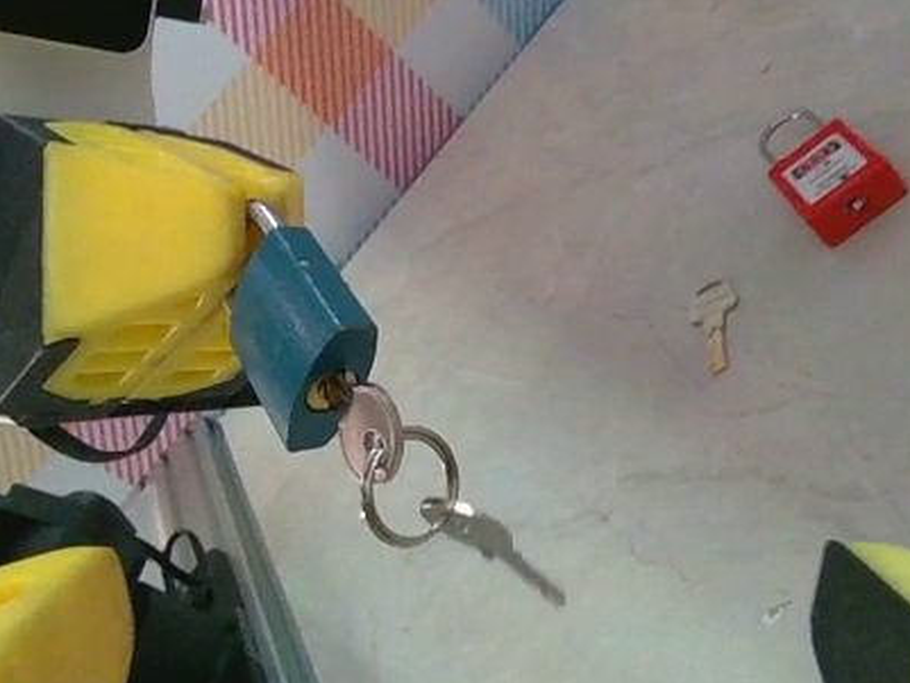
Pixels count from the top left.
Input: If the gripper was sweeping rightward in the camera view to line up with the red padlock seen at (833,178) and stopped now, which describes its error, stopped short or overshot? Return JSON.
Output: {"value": "stopped short"}
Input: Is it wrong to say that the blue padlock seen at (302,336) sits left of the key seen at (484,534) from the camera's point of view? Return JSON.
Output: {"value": "no"}
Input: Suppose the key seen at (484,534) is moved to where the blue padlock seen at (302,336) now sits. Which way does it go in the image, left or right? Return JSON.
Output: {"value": "left"}
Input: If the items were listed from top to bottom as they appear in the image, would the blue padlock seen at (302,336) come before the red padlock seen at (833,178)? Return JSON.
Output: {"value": "no"}
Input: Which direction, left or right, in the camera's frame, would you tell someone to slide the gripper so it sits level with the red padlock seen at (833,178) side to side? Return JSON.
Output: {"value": "right"}
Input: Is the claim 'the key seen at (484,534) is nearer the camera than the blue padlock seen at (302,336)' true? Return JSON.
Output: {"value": "no"}
